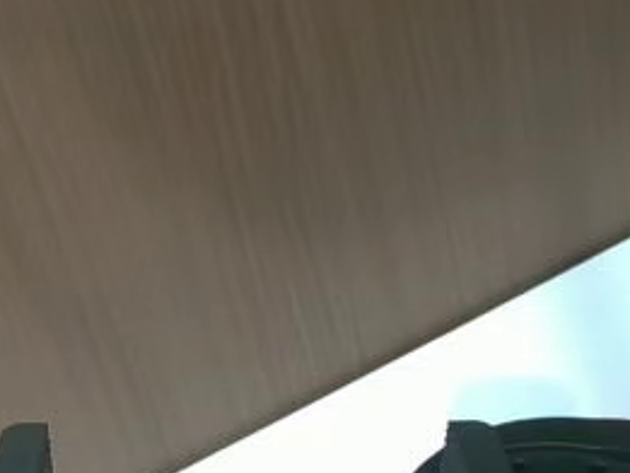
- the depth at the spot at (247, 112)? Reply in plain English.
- The spot at (247, 112) appears at a camera distance of 0.398 metres.
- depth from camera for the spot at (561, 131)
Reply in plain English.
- The depth of the spot at (561, 131) is 0.494 metres.
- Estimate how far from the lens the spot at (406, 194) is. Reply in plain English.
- The spot at (406, 194) lies at roughly 0.454 metres from the camera.
